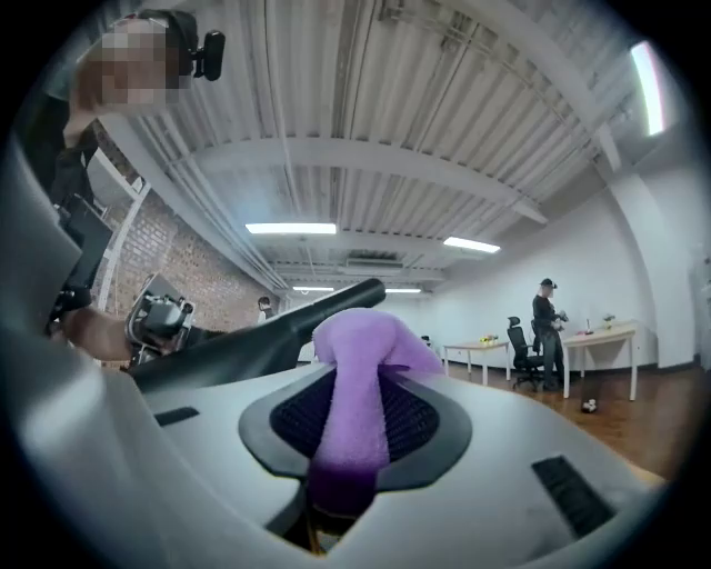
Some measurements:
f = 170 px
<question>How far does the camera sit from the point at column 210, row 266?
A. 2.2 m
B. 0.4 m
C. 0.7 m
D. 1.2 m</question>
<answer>A. 2.2 m</answer>
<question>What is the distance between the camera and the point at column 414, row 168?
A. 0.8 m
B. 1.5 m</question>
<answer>B. 1.5 m</answer>
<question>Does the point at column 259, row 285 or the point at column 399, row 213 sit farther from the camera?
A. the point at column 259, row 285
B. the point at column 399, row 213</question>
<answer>A. the point at column 259, row 285</answer>
